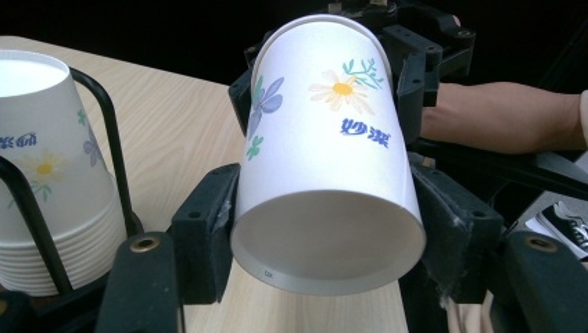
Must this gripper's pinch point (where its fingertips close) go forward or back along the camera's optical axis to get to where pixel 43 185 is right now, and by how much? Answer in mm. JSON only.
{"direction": "forward", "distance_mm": 31}

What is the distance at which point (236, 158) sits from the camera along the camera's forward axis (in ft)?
1.171

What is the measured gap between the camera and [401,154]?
0.083m

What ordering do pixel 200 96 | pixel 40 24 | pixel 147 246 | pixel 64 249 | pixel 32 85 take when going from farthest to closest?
pixel 40 24, pixel 200 96, pixel 64 249, pixel 32 85, pixel 147 246

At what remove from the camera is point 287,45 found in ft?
0.340

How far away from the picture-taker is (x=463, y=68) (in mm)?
157

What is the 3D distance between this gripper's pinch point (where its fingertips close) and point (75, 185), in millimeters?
133

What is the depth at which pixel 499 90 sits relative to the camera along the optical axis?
34.7 centimetres

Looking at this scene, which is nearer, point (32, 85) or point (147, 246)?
point (147, 246)

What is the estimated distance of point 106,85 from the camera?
0.420 metres

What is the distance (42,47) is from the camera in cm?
46.7

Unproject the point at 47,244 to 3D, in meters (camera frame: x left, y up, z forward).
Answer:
(0.121, -0.038, 0.147)

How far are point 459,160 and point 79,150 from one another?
15.34 inches

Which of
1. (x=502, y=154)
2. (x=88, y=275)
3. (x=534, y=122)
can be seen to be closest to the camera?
(x=88, y=275)

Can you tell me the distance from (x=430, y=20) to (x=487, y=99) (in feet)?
0.718

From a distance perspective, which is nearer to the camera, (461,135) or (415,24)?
(415,24)

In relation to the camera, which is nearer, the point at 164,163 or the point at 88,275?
the point at 88,275

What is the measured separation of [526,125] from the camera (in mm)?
347

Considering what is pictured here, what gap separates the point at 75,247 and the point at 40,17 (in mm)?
1190

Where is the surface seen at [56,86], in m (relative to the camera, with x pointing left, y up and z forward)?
(0.108, 0.036, 0.136)

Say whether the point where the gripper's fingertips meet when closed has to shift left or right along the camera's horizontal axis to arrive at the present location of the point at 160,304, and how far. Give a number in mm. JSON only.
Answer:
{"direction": "left", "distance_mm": 33}

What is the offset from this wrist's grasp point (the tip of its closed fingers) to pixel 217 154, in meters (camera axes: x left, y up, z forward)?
(0.100, 0.022, 0.239)

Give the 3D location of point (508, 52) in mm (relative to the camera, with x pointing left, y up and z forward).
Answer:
(-533, 286, 744)

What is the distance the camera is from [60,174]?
0.488 ft

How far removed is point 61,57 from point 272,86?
1.720 ft

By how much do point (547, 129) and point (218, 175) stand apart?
16.27 inches

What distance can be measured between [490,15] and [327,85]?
84.0 cm
